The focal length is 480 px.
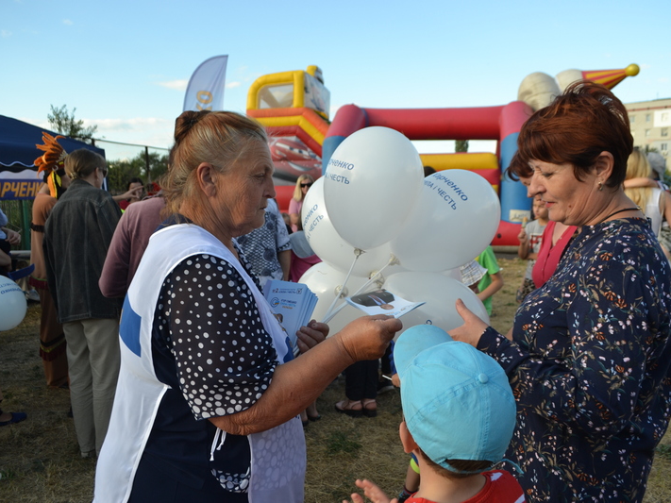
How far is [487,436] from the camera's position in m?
1.01

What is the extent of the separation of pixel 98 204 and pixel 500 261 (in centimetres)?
915

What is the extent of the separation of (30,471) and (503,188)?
30.0 ft

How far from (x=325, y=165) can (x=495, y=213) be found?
26.1 ft

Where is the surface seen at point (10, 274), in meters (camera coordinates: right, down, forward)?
(-2.50, 0.17, 3.78)

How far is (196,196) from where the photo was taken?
51.0 inches

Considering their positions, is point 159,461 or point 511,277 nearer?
point 159,461

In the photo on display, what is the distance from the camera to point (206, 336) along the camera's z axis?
1.01 m

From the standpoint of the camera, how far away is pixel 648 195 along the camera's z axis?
164 inches

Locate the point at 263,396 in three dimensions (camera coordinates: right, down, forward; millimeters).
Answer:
(-158, 321, 1068)

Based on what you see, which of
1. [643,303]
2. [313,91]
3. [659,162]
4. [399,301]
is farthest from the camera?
[313,91]

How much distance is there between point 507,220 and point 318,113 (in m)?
5.47

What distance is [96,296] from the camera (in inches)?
122

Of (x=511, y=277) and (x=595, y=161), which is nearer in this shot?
(x=595, y=161)

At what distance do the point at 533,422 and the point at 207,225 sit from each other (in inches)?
42.7

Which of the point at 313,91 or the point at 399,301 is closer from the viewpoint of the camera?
the point at 399,301

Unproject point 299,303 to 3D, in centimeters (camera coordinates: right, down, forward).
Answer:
(-13, 18, 172)

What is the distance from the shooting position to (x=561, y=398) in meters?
1.19

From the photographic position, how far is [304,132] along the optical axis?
1203cm

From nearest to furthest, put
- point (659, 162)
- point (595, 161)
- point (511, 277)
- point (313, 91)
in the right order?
point (595, 161)
point (659, 162)
point (511, 277)
point (313, 91)

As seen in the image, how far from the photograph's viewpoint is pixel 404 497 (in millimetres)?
2605

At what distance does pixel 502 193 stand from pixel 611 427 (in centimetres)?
936

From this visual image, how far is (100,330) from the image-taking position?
3.15m
